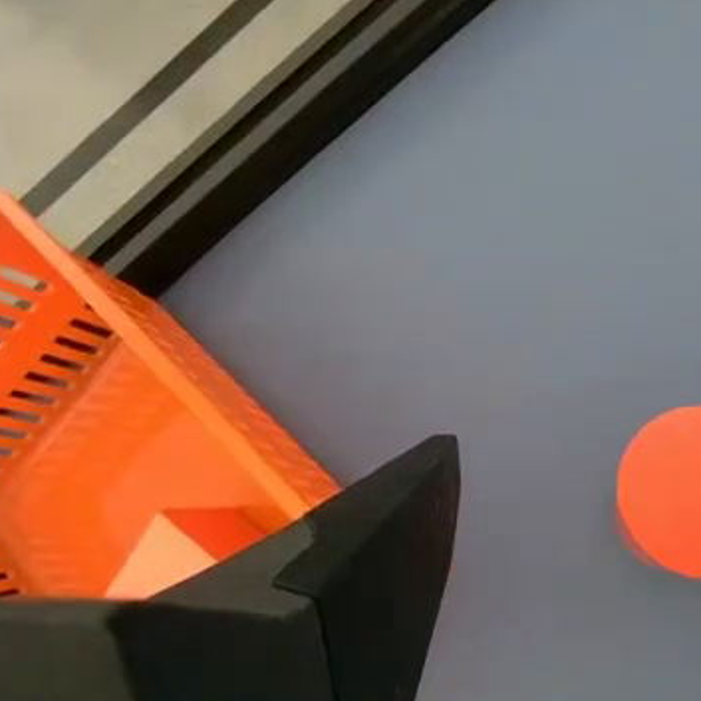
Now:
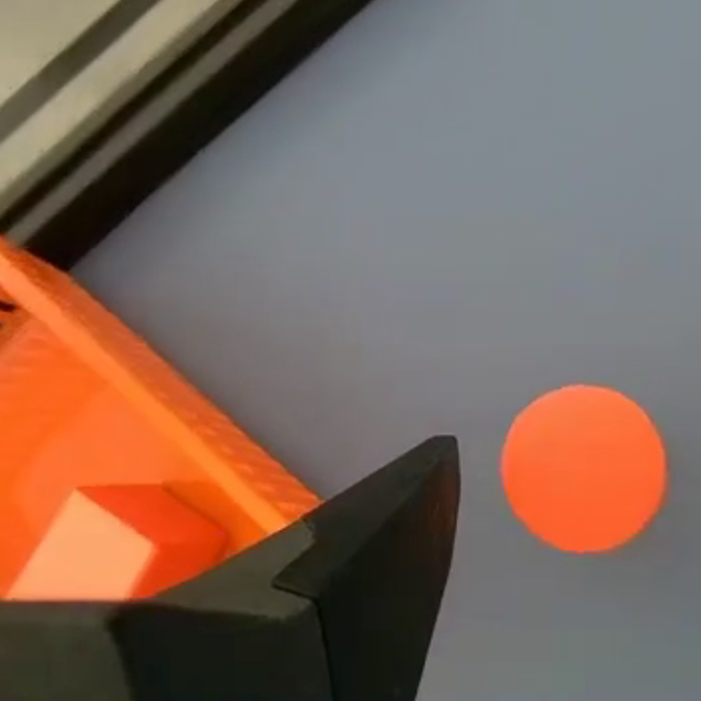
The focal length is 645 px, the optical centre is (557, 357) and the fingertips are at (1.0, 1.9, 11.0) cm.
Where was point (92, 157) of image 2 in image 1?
[188, 188]
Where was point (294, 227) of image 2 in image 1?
[376, 251]
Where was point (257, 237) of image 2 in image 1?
[339, 262]
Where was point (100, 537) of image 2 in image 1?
[170, 554]
